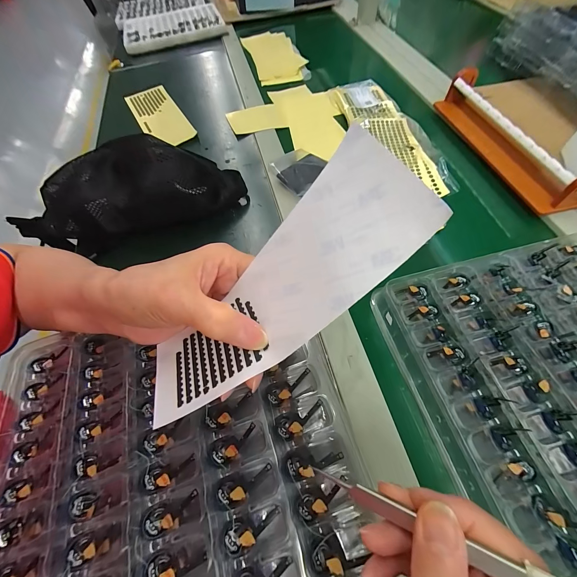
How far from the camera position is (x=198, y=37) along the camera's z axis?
2.341 feet

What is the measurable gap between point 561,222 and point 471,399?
0.294 metres

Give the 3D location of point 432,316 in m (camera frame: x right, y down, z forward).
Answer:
(0.152, 0.030, 0.284)

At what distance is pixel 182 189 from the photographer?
1.133ft

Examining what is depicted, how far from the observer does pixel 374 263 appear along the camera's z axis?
0.120 m

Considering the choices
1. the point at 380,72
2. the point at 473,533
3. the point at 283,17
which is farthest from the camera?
the point at 283,17

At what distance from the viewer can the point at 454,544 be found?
0.356ft

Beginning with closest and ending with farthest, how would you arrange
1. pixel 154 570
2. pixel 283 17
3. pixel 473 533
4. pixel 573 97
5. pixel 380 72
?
pixel 473 533, pixel 154 570, pixel 573 97, pixel 380 72, pixel 283 17

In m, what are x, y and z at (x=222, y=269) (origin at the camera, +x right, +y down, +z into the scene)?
(-0.042, -0.012, 0.170)

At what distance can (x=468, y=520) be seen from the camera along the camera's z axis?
11.5 cm

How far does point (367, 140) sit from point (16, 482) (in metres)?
0.320

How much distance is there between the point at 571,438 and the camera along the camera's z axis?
0.221 metres

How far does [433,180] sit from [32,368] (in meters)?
0.523

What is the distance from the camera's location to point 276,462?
18.5cm

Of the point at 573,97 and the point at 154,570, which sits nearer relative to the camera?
the point at 154,570

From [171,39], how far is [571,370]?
3.315 ft

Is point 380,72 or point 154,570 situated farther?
point 380,72

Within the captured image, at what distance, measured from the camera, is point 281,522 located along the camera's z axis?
0.169 meters

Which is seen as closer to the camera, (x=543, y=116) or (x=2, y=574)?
(x=2, y=574)

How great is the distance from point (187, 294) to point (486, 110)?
53.6cm

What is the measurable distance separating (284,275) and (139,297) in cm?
8.4

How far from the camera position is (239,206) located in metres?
0.427

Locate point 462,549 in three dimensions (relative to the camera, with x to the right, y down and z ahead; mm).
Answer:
(69, 104, 107)
